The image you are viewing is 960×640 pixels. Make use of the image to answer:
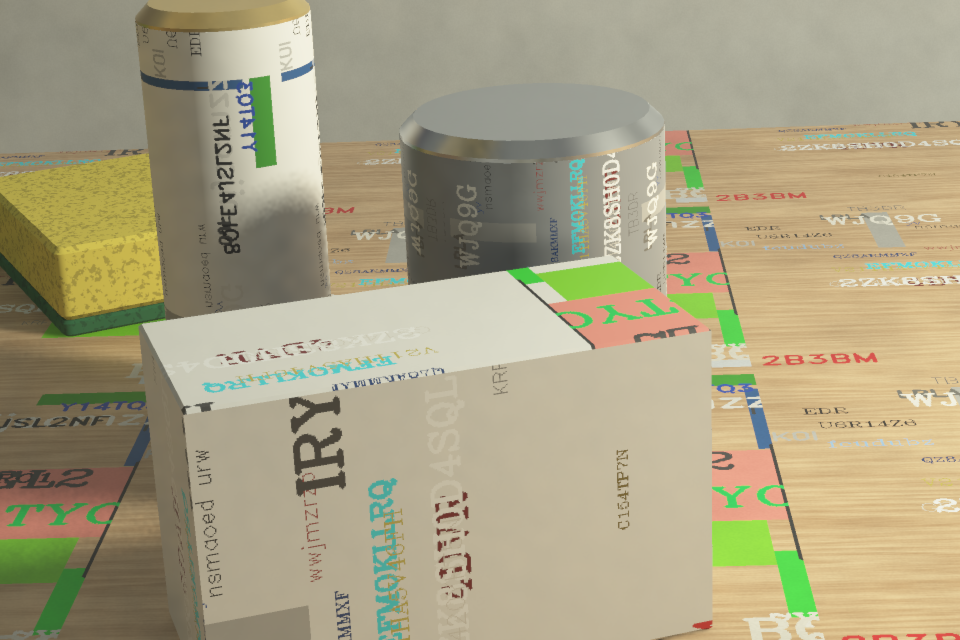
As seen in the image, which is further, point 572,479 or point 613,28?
point 613,28

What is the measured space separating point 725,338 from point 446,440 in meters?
0.252

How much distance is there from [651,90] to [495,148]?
649 mm

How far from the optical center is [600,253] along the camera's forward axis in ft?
1.756

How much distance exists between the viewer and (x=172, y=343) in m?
0.476

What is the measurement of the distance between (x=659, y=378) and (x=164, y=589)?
0.152 m

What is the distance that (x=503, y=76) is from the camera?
3.808ft

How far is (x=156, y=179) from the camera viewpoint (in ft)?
2.007

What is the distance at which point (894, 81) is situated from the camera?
3.788 feet

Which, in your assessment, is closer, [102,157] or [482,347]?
[482,347]

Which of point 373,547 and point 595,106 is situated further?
point 595,106

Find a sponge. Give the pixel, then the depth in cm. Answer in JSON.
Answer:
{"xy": [84, 243], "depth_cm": 71.6}

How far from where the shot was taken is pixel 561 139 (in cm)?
52.5

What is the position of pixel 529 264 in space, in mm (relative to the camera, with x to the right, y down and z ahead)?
(13, -15, 532)

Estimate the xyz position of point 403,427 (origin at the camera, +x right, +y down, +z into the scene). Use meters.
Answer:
(-0.017, 0.024, 0.453)

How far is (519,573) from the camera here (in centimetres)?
47.5

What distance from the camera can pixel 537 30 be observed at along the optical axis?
1.151 metres
